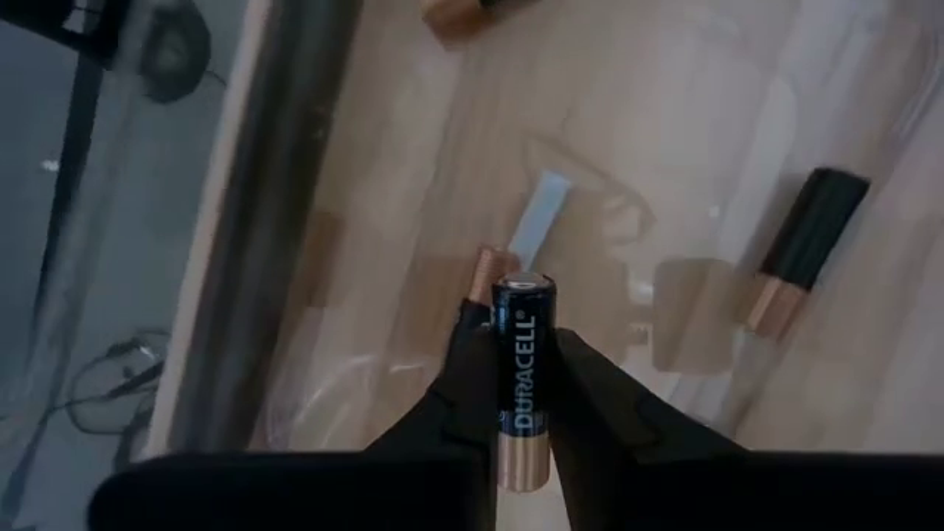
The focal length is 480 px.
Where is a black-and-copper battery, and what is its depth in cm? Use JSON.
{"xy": [525, 289], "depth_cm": 9.3}
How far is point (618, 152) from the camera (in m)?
0.144
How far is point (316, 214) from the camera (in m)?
0.161
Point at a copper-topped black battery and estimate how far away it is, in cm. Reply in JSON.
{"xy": [834, 191], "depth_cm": 12.6}
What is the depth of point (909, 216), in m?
0.133
